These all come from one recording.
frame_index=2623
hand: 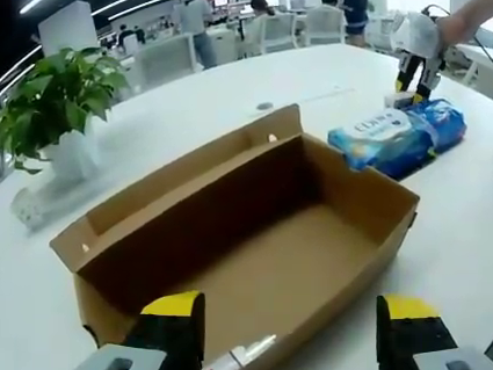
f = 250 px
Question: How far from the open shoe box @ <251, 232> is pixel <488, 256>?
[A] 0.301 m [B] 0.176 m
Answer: [A] 0.301 m

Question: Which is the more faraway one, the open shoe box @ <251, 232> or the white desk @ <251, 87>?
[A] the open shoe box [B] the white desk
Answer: [B] the white desk

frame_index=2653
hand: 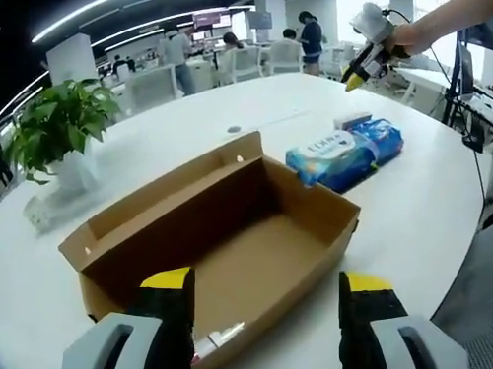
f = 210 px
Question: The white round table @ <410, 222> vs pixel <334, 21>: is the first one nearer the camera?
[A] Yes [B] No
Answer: [A] Yes

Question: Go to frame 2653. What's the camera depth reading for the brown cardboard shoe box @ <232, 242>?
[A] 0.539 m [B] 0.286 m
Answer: [B] 0.286 m

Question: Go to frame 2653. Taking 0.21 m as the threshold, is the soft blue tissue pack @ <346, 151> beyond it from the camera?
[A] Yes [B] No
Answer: [A] Yes

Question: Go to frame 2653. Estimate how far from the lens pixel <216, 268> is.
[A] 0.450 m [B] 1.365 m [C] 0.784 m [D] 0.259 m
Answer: [D] 0.259 m

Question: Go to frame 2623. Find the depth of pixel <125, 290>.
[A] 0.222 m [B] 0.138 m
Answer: [A] 0.222 m

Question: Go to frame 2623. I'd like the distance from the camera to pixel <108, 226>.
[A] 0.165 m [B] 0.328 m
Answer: [B] 0.328 m

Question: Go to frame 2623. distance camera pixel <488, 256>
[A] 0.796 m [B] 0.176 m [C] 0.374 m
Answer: [B] 0.176 m

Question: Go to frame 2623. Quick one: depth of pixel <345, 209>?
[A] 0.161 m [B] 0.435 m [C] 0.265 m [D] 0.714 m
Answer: [C] 0.265 m

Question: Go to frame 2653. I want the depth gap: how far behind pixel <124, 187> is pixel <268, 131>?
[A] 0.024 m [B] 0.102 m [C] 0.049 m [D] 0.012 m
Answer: [B] 0.102 m

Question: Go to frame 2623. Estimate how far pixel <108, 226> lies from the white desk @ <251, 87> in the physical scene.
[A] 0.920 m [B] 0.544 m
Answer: [B] 0.544 m

